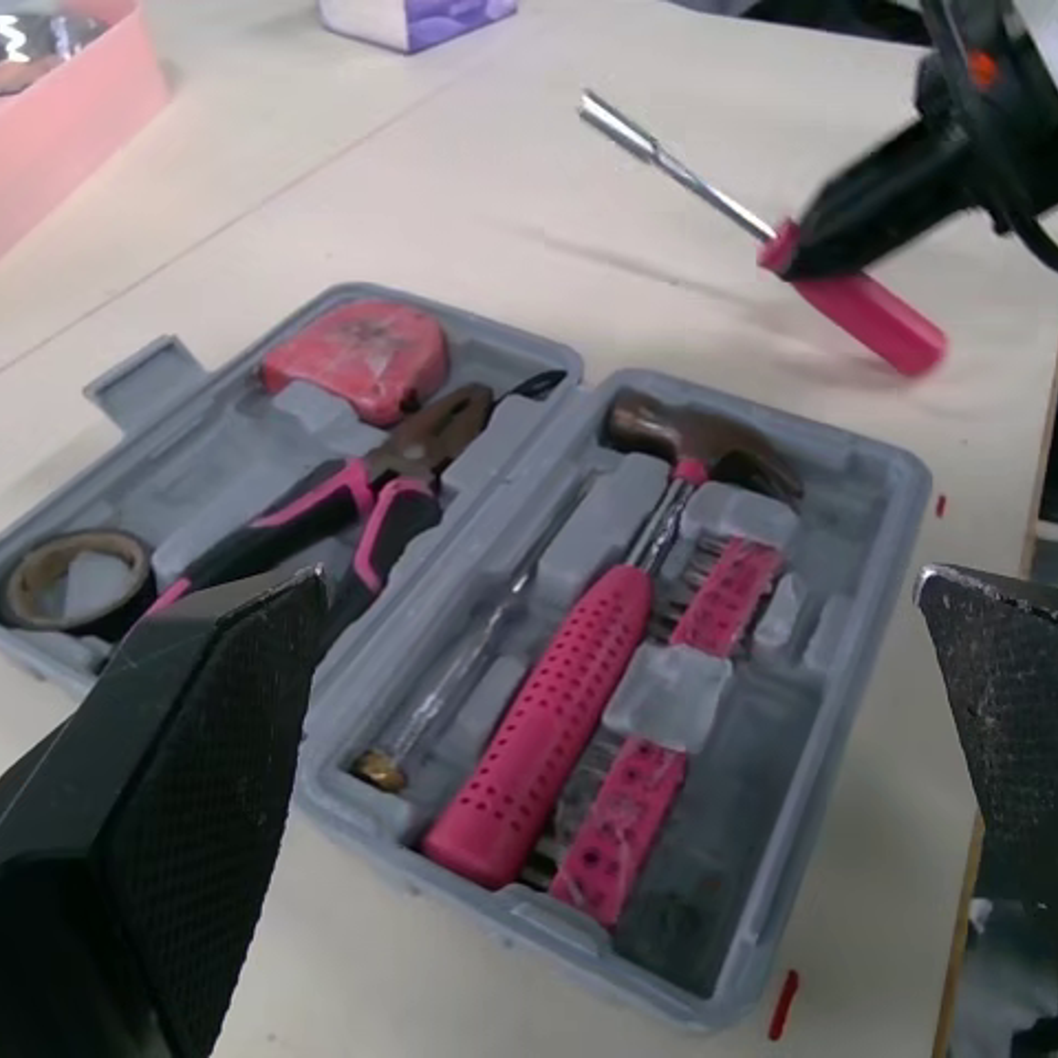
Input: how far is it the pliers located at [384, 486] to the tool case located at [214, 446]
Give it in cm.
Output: Roughly 6.4 cm
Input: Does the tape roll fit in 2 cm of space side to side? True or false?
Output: False
